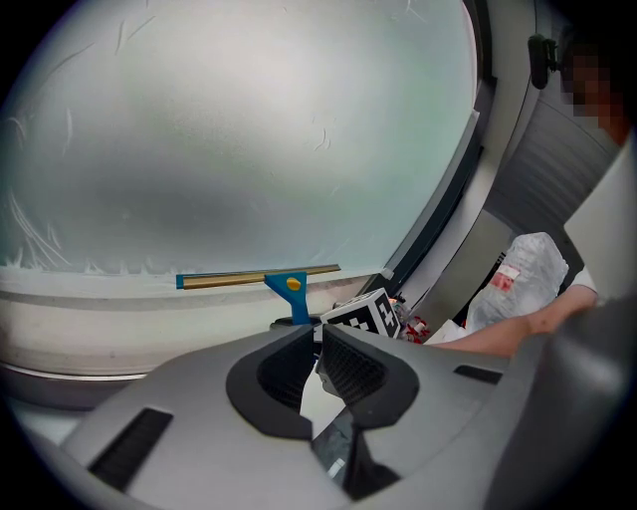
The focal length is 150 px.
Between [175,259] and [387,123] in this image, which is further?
[387,123]

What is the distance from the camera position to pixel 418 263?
58.40 inches

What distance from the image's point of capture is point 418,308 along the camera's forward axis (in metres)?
1.48

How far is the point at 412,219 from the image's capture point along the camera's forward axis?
0.67 metres

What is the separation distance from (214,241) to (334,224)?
8.56 inches

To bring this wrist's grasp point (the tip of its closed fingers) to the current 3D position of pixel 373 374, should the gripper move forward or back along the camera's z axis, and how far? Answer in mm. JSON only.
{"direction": "back", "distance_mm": 50}

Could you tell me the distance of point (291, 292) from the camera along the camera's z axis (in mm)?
252

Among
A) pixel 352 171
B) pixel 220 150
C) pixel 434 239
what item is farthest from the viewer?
pixel 434 239

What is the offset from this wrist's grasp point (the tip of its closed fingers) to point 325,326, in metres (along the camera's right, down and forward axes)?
(-0.001, -0.002, -0.009)

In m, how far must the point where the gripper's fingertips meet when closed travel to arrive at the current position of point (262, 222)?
0.15

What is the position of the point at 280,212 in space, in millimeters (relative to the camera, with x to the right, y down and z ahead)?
(-50, -58, 206)

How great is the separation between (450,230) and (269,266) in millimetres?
1879

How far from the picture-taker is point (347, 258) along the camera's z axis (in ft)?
1.45

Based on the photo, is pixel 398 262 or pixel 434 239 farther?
pixel 434 239

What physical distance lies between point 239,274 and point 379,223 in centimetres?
40.3

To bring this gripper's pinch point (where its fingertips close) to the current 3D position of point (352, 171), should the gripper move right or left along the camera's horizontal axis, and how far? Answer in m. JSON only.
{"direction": "right", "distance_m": 0.057}

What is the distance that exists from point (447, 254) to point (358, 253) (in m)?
1.53

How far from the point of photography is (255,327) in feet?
1.87

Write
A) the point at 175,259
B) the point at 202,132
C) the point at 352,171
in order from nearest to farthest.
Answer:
the point at 202,132, the point at 175,259, the point at 352,171

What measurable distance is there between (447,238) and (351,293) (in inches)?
51.36

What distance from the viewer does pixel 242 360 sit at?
5.8 centimetres

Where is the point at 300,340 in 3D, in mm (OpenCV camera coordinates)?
(-10, 55, 87)

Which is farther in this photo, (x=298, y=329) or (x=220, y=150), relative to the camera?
(x=220, y=150)

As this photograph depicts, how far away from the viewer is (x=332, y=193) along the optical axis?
0.24 metres

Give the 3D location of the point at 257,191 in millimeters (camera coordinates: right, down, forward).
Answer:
(-70, -74, 167)

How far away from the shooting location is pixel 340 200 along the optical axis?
0.27 m

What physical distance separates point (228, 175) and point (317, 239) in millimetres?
194
